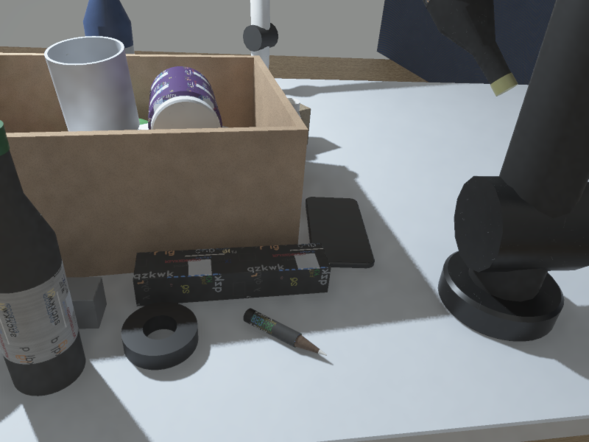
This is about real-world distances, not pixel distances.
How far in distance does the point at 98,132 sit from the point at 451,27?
459mm

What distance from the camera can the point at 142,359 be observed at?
435mm

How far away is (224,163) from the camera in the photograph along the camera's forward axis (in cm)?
50.7

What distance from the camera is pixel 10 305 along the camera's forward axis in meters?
0.355

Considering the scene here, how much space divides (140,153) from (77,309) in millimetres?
163

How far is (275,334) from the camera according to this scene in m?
0.477

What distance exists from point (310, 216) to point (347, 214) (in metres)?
0.054

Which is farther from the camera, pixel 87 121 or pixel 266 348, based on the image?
pixel 87 121

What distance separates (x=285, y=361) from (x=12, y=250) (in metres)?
0.252

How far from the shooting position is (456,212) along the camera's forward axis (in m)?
0.531

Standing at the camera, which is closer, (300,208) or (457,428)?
(457,428)

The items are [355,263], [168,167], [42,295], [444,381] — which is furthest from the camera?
[355,263]

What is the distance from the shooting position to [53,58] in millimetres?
567

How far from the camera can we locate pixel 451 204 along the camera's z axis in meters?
0.742

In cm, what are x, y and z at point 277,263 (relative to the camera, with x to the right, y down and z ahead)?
(-1.8, 4.6, 52.7)

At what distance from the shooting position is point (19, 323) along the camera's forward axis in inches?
14.39

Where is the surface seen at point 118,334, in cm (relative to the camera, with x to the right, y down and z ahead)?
(-17.4, 11.1, 47.5)
